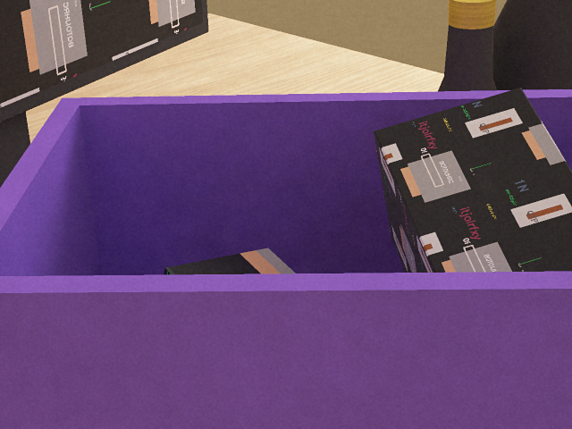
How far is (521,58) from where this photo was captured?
68.6 cm

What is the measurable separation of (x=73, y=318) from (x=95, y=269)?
19.8cm

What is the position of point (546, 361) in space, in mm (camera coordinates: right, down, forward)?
(91, 52, 357)

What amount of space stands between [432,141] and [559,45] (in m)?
0.280

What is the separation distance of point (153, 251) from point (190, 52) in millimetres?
819

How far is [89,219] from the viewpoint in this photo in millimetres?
541

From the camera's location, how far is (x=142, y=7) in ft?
2.952

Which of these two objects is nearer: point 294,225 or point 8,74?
point 294,225

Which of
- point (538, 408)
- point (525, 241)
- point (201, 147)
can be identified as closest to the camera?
point (538, 408)

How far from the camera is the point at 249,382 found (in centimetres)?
36.6

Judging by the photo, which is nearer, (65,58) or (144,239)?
(144,239)

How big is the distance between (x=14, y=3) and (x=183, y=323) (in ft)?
1.613

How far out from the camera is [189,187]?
540mm

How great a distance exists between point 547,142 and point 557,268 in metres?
0.067

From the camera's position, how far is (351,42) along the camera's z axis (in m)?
4.247

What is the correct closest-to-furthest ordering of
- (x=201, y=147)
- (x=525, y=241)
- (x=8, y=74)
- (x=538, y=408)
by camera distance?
(x=538, y=408), (x=525, y=241), (x=201, y=147), (x=8, y=74)

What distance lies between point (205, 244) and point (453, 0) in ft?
0.757

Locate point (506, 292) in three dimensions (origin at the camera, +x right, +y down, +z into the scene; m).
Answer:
(0.075, 0.027, 0.345)

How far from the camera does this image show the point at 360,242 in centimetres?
55.1

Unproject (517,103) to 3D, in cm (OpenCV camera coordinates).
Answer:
(10.1, -4.9, 44.4)

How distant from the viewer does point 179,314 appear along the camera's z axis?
0.354m

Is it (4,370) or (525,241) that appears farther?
(525,241)

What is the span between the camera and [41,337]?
36.0 cm
